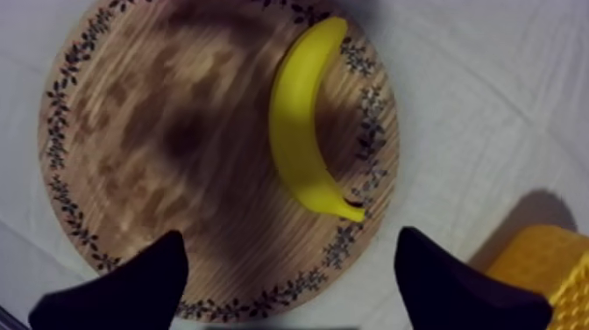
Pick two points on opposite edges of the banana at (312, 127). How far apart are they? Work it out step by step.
Real span ≈ 12.4 cm
Edges: (303, 33), (320, 212)
Apparent span = sqrt((320 - 303)^2 + (212 - 33)^2) = 180 px
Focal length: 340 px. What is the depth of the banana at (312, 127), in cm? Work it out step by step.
Depth = focal length * real span / apparent span = 340 * 12.4 / 180 = 23.4 cm
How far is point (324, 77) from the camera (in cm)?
24.4
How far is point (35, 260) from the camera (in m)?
0.260
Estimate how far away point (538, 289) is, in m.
0.211
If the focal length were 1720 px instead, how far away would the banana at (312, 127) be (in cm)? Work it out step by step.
Depth = focal length * real span / apparent span = 1720 * 12.4 / 180 = 118.5 cm
